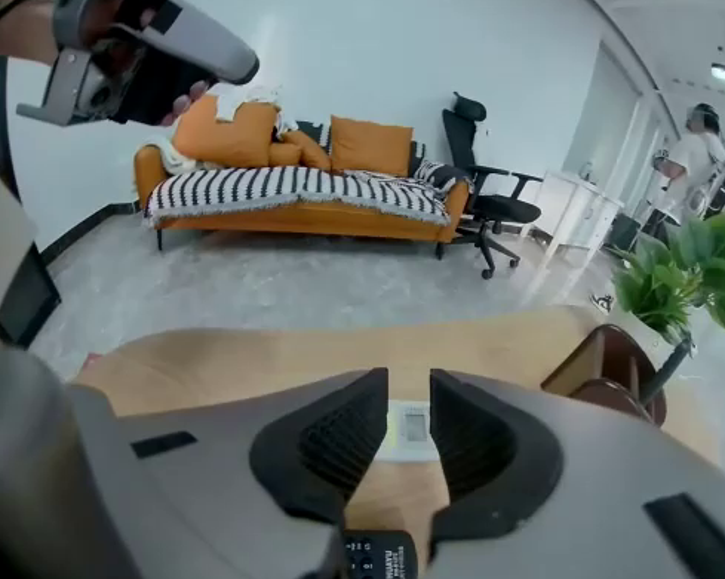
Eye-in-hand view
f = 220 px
(1) Please compare the point at <328, 114> and the point at <533, 328> and say which is nearer to the camera.
Solution: The point at <533, 328>.
(2) Is the point at <460, 191> more distant from the camera than 70 inches?
Solution: Nope.
(3) Which is farther away in this picture, the point at <325, 193> or the point at <524, 145>?
Solution: The point at <524, 145>.
(4) Which one is more distant from the lens: the point at <492, 202> or the point at <584, 230>?
Solution: The point at <584, 230>.
(5) What's the distance between the point at <492, 202> and the point at <533, 328>? Roughly is fine. Write numbers in words.
Solution: Forty inches.
